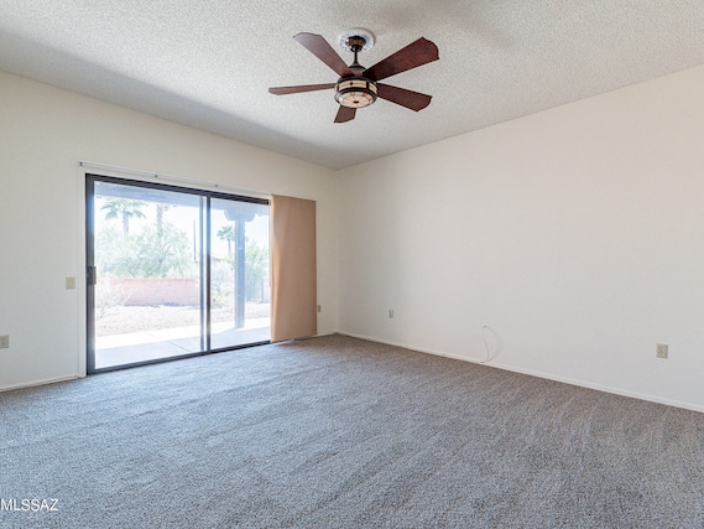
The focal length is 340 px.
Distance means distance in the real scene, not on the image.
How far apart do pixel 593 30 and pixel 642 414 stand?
2.76 m

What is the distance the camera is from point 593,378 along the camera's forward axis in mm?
3191

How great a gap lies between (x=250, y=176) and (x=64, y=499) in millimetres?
3753

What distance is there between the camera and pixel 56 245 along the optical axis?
3131 mm

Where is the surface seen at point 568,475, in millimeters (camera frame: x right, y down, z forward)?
(1154, 1122, 1851)

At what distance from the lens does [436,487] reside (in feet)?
5.69

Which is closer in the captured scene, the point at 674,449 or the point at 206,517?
the point at 206,517

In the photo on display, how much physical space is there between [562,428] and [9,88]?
203 inches

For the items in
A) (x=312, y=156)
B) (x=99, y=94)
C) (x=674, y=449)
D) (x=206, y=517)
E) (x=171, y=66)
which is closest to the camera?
(x=206, y=517)

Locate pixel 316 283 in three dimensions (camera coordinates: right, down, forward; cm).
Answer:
(-56, 28, 528)

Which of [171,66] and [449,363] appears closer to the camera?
[171,66]

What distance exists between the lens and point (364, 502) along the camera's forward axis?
63.9 inches

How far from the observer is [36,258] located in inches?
119

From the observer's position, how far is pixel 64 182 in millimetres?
3182

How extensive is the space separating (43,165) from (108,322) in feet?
5.24

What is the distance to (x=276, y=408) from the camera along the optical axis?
2.66m

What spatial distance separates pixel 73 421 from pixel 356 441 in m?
2.01

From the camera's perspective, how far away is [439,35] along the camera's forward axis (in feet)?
7.79

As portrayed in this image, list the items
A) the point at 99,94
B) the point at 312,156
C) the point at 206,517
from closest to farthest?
the point at 206,517 → the point at 99,94 → the point at 312,156

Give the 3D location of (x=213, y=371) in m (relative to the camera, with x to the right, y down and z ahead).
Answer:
(-1.45, 1.11, 3.56)

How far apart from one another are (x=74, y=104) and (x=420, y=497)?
14.0 feet

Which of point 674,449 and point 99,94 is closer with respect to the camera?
point 674,449

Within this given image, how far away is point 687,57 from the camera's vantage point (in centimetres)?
261
